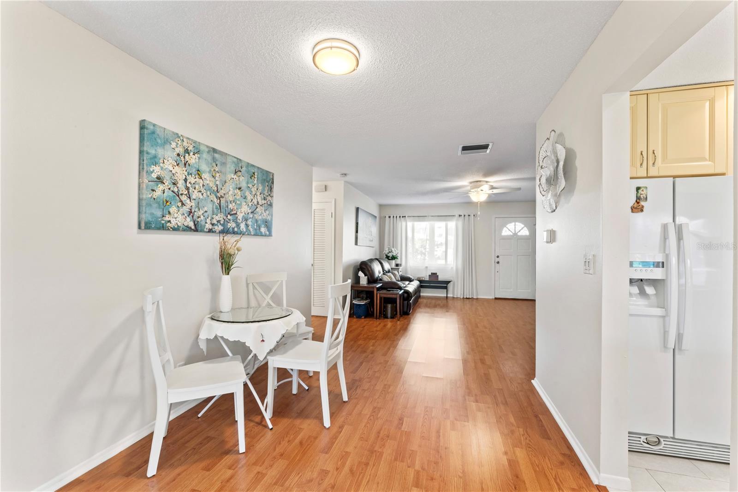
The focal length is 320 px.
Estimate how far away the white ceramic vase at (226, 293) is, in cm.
254.5
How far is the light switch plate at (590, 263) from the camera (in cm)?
181.2
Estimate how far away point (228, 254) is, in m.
2.619
